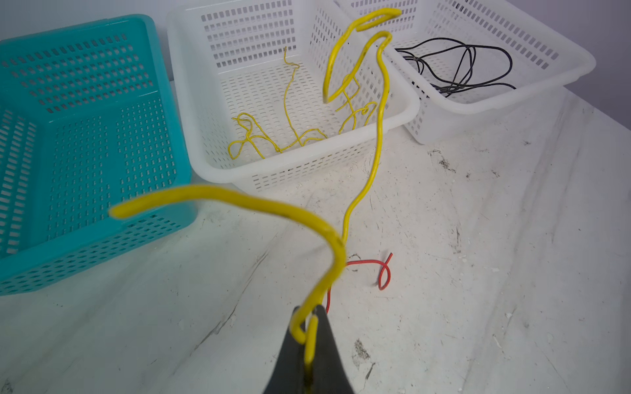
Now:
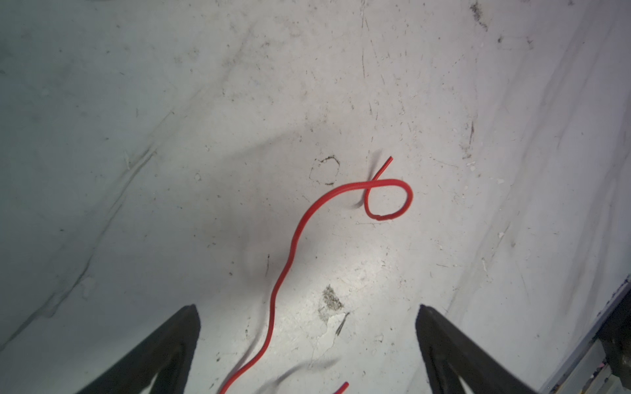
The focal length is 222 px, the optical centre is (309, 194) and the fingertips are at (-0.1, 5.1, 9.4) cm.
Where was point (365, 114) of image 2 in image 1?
[375, 229]
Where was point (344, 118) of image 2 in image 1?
[362, 232]
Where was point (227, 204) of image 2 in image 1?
[298, 280]
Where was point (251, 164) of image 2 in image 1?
[310, 259]
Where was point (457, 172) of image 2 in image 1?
[451, 263]
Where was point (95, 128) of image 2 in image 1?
[245, 244]
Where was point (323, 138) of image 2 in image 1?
[349, 244]
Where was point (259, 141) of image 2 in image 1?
[314, 247]
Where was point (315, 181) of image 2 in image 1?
[346, 269]
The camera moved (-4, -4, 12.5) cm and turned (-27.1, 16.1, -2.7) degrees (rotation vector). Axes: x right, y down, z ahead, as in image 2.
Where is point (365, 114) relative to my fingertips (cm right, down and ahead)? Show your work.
Same point in image 1: (375, 229)
Lens distortion: small
Corrected for the turn = (375, 229) rotated by (27.1, -16.1, 2.7) degrees = (312, 123)
Shift in x = 312 − 365 = -53 px
Pixels from centre = 312 − 309 = 3 px
Depth = (focal length × move right − pixels from centre × move ahead) ÷ shift = (222 × (-4) − 3 × 12.5) ÷ (-53) = (-888 − 37.5) ÷ (-53) = -925.5 ÷ (-53) = 17.5 cm
Right of the camera ≈ 4.4 cm
Down from the camera ≈ -5.9 cm
Offset = (right, down, depth) − fingertips = (4.4, -5.9, 17.5) − (-0.1, 5.1, 9.4) = (4.5, -11.0, 8.1) cm
Would the fingertips close on that exact spot? no
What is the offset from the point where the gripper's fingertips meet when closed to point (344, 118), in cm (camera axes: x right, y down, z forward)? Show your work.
Same point in image 1: (362, 232)
Lens distortion: small
Corrected for the turn = (362, 232) rotated by (27.1, -16.1, 2.7) degrees = (299, 125)
Shift in x = 299 − 344 = -45 px
Pixels from centre = 299 − 309 = -10 px
Depth = (focal length × move right − pixels from centre × move ahead) ÷ shift = (222 × (-4) − (-10) × 12.5) ÷ (-45) = (-888 − (-125)) ÷ (-45) = -763 ÷ (-45) = 17.0 cm
Right of the camera ≈ 2.7 cm
Down from the camera ≈ -5.4 cm
Offset = (right, down, depth) − fingertips = (2.7, -5.4, 17.0) − (-0.1, 5.1, 9.4) = (2.8, -10.5, 7.6) cm
Would the fingertips close on that exact spot? no
